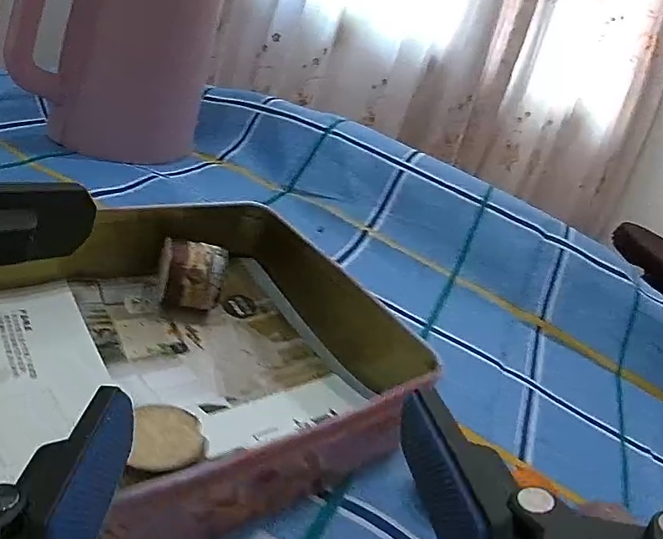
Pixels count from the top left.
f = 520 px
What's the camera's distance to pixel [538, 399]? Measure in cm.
about 29.2 cm
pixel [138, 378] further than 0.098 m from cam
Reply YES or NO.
YES
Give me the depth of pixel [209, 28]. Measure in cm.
about 38.8 cm
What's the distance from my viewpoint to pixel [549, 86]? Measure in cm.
about 161.3 cm
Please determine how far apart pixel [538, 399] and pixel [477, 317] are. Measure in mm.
about 82 mm
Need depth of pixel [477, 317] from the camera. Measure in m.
about 0.355 m
